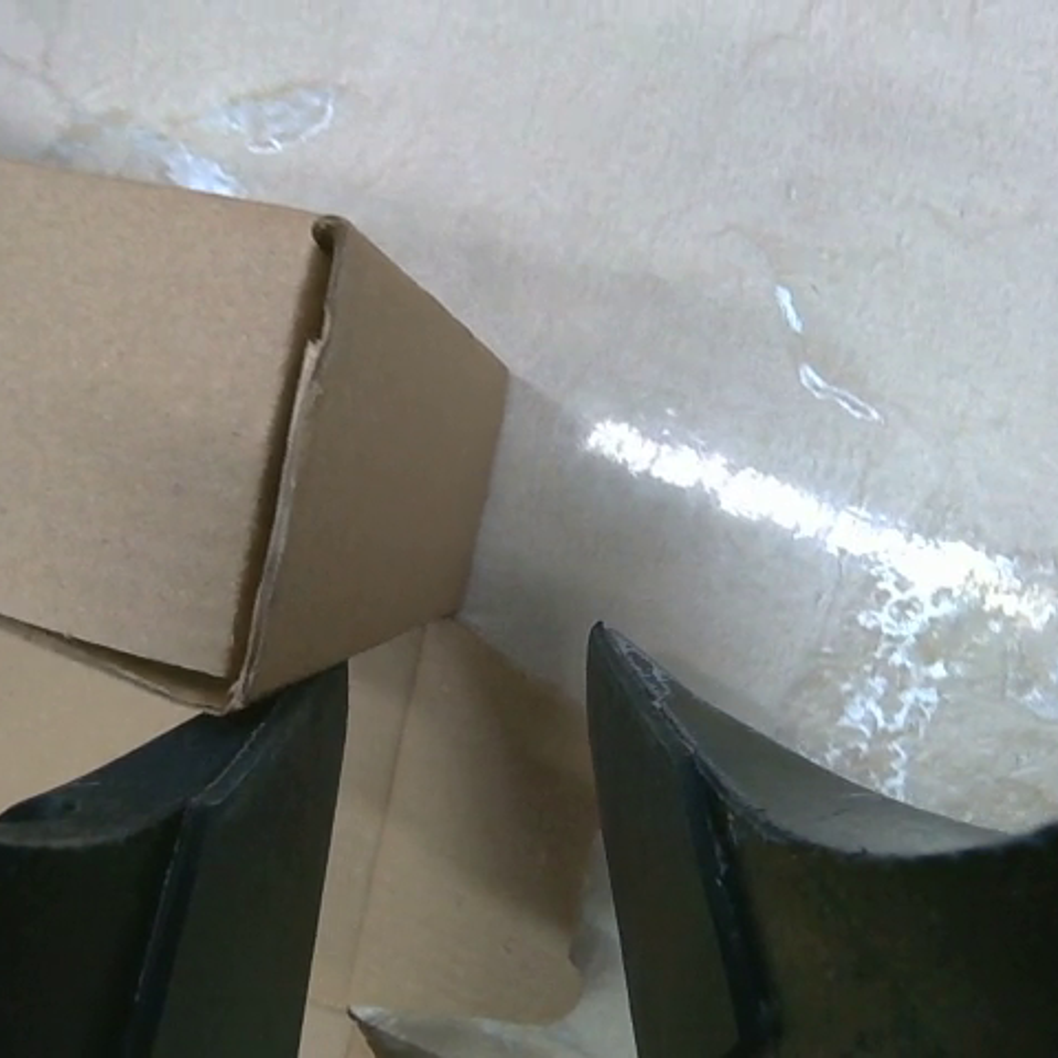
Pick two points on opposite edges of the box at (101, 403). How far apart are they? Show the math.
True size ≈ 5.2 cm
Endpoints: (59, 647), (139, 186)
Size in pixels = √((139 - 59)² + (647 - 186)²) = 468 px
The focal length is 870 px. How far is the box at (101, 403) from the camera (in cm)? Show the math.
Depth = focal length · true size / size in pixels = 870 · 5.2 / 468 = 9.7 cm
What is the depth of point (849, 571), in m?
0.166
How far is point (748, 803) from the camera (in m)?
0.074
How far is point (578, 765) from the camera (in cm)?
17.6
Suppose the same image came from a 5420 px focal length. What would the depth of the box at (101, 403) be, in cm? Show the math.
Depth = focal length · true size / size in pixels = 5420 · 5.2 / 468 = 60.2 cm
